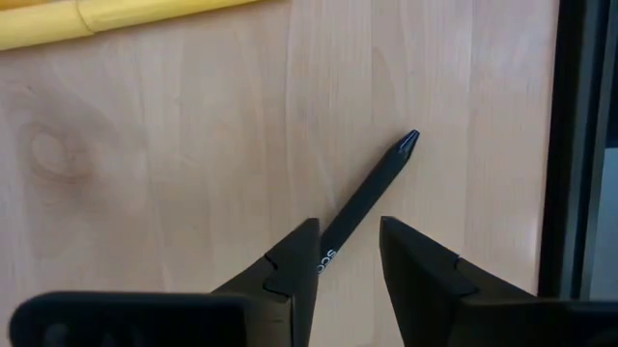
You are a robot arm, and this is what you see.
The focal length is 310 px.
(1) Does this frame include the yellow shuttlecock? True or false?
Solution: False
(2) From the point at 65,276, how far is the black pen at 372,193?
Solution: 5.1 in
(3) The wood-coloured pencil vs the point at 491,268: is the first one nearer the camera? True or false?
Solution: This photo doesn't show any wood-coloured pencil.
